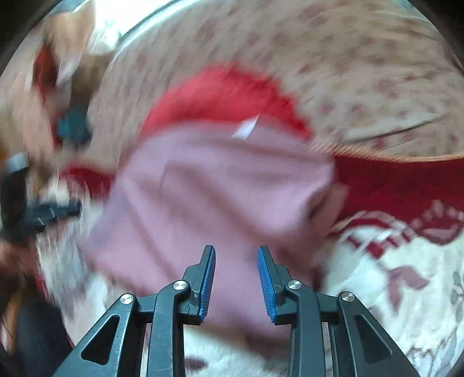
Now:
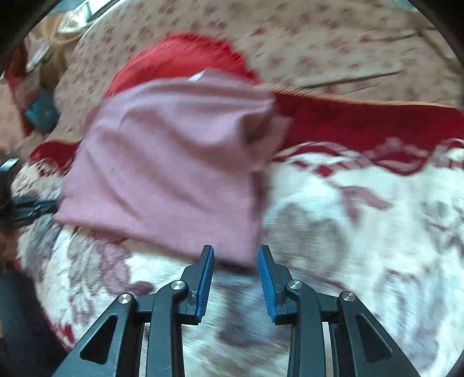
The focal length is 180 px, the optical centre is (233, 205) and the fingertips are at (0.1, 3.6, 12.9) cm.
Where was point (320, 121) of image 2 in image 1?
[373, 186]
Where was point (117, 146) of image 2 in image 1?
[159, 200]
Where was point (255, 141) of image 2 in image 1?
[314, 217]
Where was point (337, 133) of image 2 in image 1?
[387, 200]
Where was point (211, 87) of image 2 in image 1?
[267, 148]
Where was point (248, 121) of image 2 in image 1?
[313, 198]
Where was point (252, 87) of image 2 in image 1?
[307, 146]
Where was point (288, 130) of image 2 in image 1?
[343, 200]
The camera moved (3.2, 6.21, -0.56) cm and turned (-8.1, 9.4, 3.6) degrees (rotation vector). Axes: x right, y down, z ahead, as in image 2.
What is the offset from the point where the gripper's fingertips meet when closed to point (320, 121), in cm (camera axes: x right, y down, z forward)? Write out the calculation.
Same point in image 1: (373, 186)
Lens distortion: too large to triangulate
Estimated depth ≈ 23.6 cm
Right of the camera ≈ 13.8 cm
Down from the camera ≈ -13.2 cm
Offset = (right, down, depth) - fingertips = (13.8, -13.2, 23.6) - (0.1, 3.6, 12.9) = (13.7, -16.8, 10.7) cm
Would the fingertips close on that exact spot? no
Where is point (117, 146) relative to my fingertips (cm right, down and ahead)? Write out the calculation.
Same point in image 1: (159, 200)
Lens distortion: too large to triangulate
Estimated depth ≈ 22.6 cm
Right of the camera ≈ -18.0 cm
Down from the camera ≈ -9.2 cm
Offset = (right, down, depth) - fingertips = (-18.0, -9.2, 22.6) - (0.1, 3.6, 12.9) = (-18.1, -12.8, 9.7) cm
Would the fingertips close on that exact spot? no
